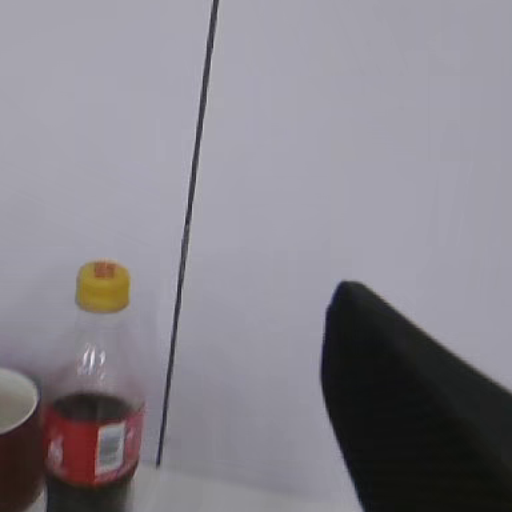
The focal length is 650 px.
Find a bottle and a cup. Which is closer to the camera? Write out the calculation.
Bottle: pixel (94, 395), depth ~ 39.2 cm
Cup: pixel (2, 478), depth ~ 44.8 cm
Comparison: 39.2 < 44.8
Closer: bottle
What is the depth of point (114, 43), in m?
0.429
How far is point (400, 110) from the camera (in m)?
0.414
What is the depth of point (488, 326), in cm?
45.6
